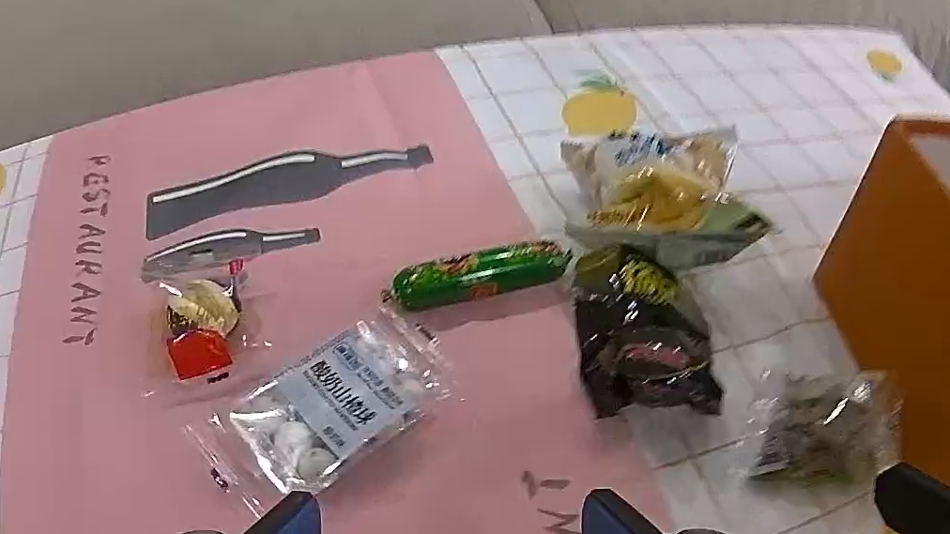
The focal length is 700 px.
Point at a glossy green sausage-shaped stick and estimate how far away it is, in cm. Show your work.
Location: (481, 276)
Edge pixels: (387, 295), (569, 254)
Size in pixels = sqrt((569 - 387)**2 + (295 - 254)**2) = 187 px
Actual size ~ 9.1 cm
Distance from the camera = focal length * actual size / size in pixels = 700 * 9.1 / 187 = 34.1 cm
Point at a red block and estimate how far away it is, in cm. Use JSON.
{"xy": [199, 328], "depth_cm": 30.2}
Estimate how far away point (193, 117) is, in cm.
43.9
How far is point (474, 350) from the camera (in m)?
0.326
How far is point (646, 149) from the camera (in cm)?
32.3
